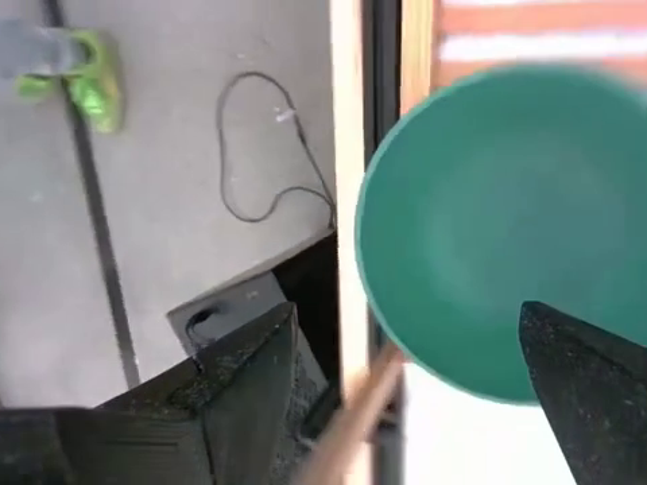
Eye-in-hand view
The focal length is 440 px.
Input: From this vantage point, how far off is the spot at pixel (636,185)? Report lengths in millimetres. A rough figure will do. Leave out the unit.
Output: 195
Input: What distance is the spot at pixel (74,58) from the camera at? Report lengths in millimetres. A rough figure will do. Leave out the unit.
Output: 1351
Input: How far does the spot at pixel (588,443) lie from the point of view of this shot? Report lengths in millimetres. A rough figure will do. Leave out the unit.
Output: 74
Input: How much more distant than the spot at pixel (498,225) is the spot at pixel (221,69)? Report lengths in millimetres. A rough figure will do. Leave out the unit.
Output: 967
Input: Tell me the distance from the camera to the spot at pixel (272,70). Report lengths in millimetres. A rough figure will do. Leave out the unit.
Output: 1150
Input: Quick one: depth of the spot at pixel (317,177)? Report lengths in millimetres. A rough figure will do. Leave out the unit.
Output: 1173
